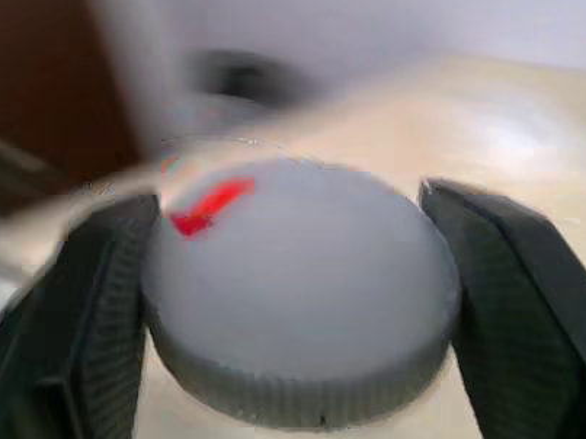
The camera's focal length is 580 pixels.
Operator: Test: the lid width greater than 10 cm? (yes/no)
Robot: no
